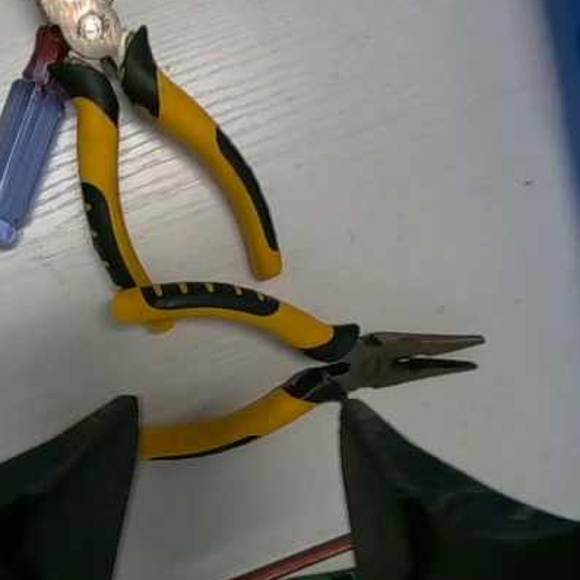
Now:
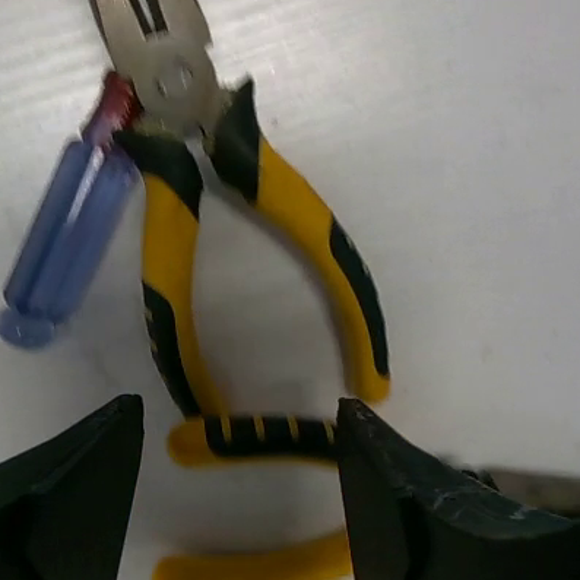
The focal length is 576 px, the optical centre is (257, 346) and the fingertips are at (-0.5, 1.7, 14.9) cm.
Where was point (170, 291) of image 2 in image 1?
[103, 186]
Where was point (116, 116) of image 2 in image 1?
[49, 58]
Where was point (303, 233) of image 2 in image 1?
[196, 138]
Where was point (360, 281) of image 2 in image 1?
[244, 173]
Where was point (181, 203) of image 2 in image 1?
[105, 116]
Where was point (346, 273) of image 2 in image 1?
[234, 167]
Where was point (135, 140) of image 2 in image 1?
[65, 72]
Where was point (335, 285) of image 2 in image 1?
[226, 177]
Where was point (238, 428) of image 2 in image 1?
[167, 289]
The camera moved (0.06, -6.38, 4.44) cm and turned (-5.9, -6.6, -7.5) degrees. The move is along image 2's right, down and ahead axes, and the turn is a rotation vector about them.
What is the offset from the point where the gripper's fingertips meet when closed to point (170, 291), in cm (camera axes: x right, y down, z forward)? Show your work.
Same point in image 1: (103, 186)
Lens distortion: small
Without the rotation = (103, 186) rotated by (5.9, 6.6, 7.5) degrees = (194, 109)
Disparity in y = 109 - 291 = -182 px
Pixels from centre = 109 - 346 = -237 px
Depth = (focal length × move down - pixels from centre × move ahead) / disparity = (576 × (-6.38) - (-237) × 4.44) / (-182) = (-3674.88 - (-1052.28)) / (-182) = -2622.6 / (-182) = 14.4 cm
Right of the camera = (x - centre x) × depth / focal length = (170 - 257) × 14.4 / 576 = -2.2 cm
Down from the camera = (y - centre y) × depth / focal length = (291 - 346) × 14.4 / 576 = -1.4 cm
From the fingertips = (right, down, depth) - fingertips = (-2.2, -1.4, 14.4) - (-0.5, 1.7, 14.9) = (-1.7, -3.1, -0.5) cm
If I closed now, would that point be between the fingertips? no
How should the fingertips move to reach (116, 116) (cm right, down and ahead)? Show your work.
Same point in image 1: (49, 58)
Lens distortion: small
Without the rotation = (49, 58) rotated by (5.9, 6.6, 7.5) degrees = (155, -31)
Disparity in y = -31 - 116 = -147 px
Pixels from centre = -31 - 346 = -377 px
Depth = (focal length × move down - pixels from centre × move ahead) / disparity = (576 × (-6.38) - (-377) × 4.44) / (-147) = (-3674.88 - (-1673.88)) / (-147) = -2001 / (-147) = 13.6 cm
Right of the camera = (x - centre x) × depth / focal length = (116 - 257) × 13.6 / 576 = -3.3 cm
Down from the camera = (y - centre y) × depth / focal length = (116 - 346) × 13.6 / 576 = -5.4 cm
From the fingertips = (right, down, depth) - fingertips = (-3.3, -5.4, 13.6) - (-0.5, 1.7, 14.9) = (-2.8, -7.1, -1.3) cm
If I closed now, would that point be between the fingertips? no
